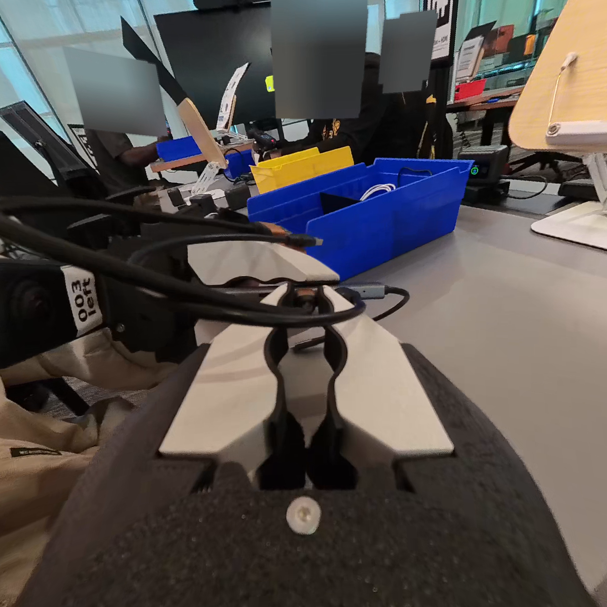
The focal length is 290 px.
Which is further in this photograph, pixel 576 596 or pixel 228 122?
pixel 228 122

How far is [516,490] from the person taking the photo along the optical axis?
0.177 ft

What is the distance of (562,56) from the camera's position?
0.35m

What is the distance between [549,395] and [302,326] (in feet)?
0.74

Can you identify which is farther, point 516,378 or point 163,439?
point 516,378

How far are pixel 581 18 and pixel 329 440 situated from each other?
541mm

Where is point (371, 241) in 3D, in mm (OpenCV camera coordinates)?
(94, -84, 394)

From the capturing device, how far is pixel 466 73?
2.85 meters

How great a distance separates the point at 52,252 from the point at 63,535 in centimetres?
5.6

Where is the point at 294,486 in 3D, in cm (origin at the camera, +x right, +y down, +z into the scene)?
(-0.6, 12.4, 19.0)

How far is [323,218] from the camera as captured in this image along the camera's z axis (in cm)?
33.6

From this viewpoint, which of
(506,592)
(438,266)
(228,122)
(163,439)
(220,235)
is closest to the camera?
(506,592)

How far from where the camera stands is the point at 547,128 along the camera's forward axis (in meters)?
0.36

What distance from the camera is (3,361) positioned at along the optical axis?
0.11 metres

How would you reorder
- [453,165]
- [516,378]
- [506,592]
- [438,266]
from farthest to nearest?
[453,165] > [438,266] > [516,378] > [506,592]

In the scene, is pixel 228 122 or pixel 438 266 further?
pixel 228 122

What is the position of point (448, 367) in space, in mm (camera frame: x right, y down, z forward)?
(129, 56, 248)

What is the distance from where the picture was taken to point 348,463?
195 millimetres

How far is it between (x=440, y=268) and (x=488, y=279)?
6.0 cm

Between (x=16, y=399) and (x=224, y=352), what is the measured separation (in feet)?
1.65

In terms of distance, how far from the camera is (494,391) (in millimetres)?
219

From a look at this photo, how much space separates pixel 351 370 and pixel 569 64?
1.629 feet

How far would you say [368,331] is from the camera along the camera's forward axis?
0.10 m
